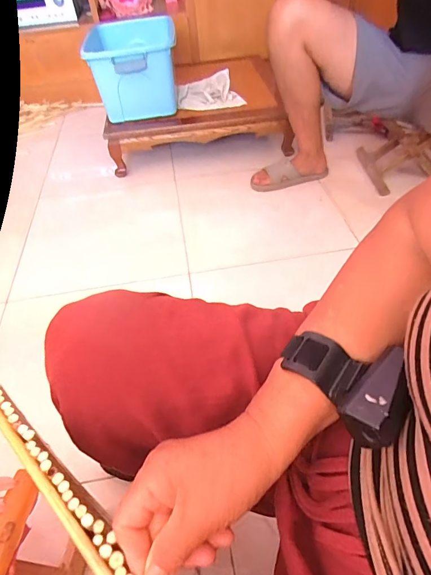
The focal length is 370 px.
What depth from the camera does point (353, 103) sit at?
1155 millimetres

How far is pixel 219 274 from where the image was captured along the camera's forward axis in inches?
41.10

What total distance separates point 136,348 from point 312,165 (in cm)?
112.5

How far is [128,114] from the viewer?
1.344 m

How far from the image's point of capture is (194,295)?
1046 millimetres

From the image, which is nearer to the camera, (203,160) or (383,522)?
(383,522)

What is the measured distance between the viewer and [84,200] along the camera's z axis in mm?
1431

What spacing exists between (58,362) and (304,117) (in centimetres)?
116.1

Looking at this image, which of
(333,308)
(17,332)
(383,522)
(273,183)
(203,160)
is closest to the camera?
(383,522)

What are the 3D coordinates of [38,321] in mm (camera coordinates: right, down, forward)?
(-461, 87, 975)

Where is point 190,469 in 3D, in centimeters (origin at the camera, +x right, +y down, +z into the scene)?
(-1.6, 11.6, 24.0)

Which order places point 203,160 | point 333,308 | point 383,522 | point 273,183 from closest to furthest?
point 383,522 < point 333,308 < point 273,183 < point 203,160

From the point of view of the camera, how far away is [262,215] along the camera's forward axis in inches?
47.87

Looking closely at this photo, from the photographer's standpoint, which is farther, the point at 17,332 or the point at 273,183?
the point at 273,183

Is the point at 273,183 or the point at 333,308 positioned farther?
the point at 273,183

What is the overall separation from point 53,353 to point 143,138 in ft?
3.877

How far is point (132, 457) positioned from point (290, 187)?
3.591ft

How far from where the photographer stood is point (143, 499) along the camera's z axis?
0.243 meters

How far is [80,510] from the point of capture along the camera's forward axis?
0.261 meters

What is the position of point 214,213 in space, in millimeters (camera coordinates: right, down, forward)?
(-5, -242, 1235)

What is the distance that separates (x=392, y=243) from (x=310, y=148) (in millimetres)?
1044

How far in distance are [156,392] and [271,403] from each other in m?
0.106

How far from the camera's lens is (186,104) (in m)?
1.440
